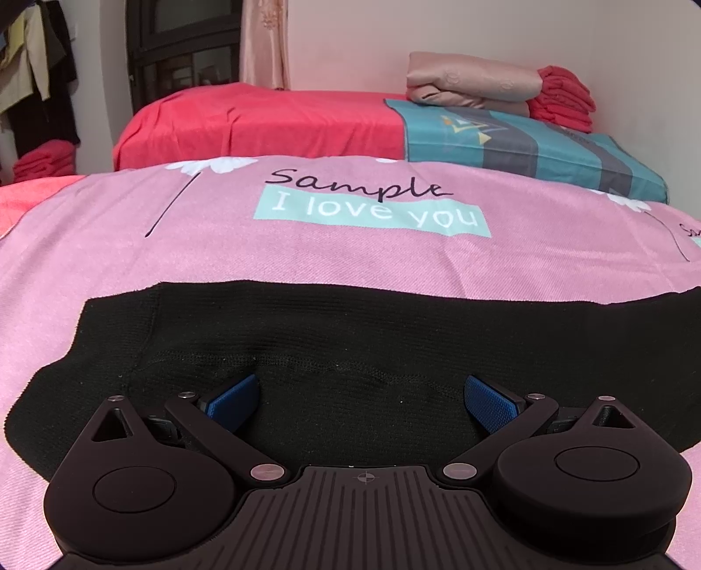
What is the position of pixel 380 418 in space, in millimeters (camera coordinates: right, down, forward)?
(7, 52, 133)

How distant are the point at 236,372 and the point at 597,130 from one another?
1.687 meters

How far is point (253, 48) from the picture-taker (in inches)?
39.42

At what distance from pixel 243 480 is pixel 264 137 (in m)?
0.767

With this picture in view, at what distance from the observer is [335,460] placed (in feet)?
0.388

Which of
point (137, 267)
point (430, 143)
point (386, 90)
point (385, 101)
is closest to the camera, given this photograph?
point (137, 267)

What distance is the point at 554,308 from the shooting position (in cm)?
19.4

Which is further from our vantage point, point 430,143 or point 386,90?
point 386,90

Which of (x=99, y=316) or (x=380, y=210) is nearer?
(x=99, y=316)

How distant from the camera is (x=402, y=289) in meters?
0.207

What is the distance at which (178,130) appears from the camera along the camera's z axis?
64.2cm

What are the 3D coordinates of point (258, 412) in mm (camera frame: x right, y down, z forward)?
(-45, 50, 130)

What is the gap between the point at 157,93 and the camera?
4.289 ft

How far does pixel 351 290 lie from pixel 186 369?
3.95 inches

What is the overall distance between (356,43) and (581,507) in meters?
1.452

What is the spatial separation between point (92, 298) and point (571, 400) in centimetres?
29.8

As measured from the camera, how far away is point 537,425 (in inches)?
3.07

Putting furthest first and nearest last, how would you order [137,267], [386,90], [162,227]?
[386,90], [162,227], [137,267]

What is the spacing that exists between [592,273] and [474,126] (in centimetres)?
65.8

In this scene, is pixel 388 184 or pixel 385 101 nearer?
pixel 388 184

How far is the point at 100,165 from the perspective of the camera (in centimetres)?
122.8

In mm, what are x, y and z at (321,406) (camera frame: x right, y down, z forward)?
(-18, 47, 135)

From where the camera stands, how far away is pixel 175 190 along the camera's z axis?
0.272 m
